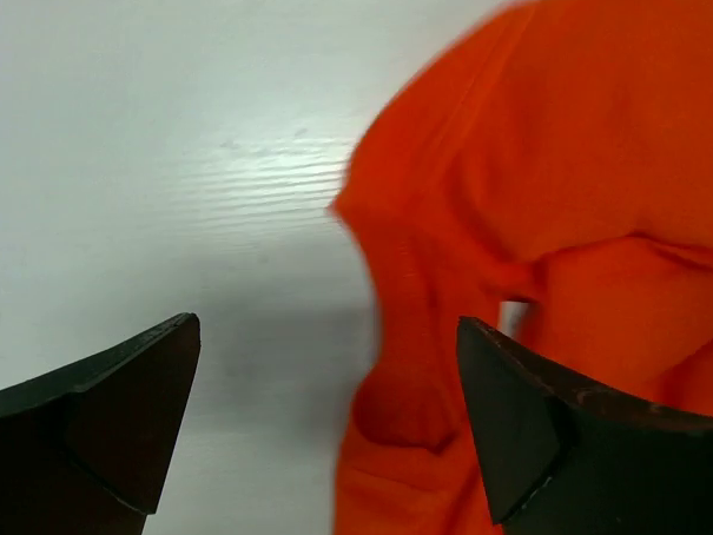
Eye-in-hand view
[INFO] camera depth of the spot at pixel column 176, row 222 (centimeters): 24
[INFO] camera-to-spot at pixel column 302, row 12 distance (centimeters): 24
[INFO] range the spot at pixel column 77, row 483 to the spot at pixel column 195, row 242 (centimeters): 18
[INFO] estimated depth of the spot at pixel column 565, row 507 (centimeters): 8
[INFO] 3D distance between the spot at pixel column 565, row 507 and the spot at pixel column 692, row 402 (centimeters): 21
[INFO] nearer the camera, the spot at pixel column 195, row 242 or the spot at pixel column 77, row 483: spot at pixel column 77, row 483
[INFO] the spot at pixel column 692, row 402 observed depth (centimeters): 24
